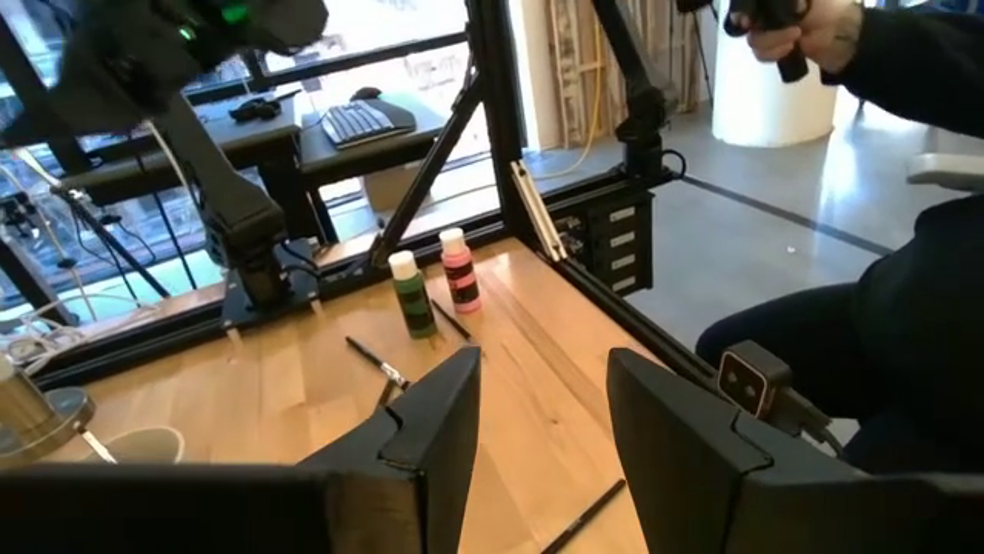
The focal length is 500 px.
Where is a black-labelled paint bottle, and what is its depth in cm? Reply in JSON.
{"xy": [408, 277], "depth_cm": 53.6}
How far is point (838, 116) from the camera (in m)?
3.542
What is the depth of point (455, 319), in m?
0.596
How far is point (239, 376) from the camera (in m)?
0.567
